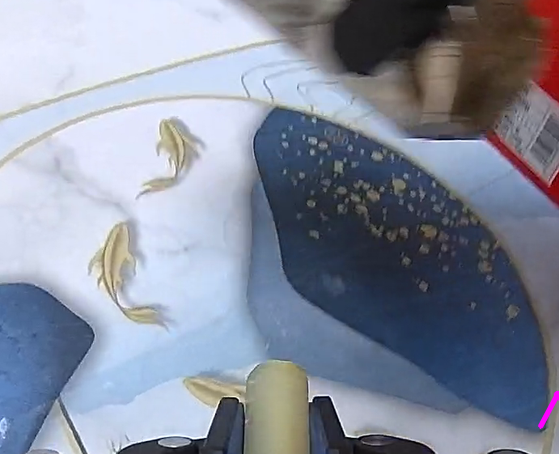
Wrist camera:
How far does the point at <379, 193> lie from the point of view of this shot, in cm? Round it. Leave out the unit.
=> 27
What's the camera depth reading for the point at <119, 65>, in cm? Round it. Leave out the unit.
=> 31
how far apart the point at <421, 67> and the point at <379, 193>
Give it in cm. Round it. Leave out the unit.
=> 13
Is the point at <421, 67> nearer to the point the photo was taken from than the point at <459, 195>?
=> Yep.
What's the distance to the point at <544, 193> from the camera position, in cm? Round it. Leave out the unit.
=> 30
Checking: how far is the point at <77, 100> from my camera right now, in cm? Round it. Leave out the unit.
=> 28
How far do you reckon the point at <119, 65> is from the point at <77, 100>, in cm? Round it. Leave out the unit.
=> 4
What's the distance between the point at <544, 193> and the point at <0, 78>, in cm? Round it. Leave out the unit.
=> 29
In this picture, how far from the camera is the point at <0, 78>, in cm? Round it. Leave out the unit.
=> 29
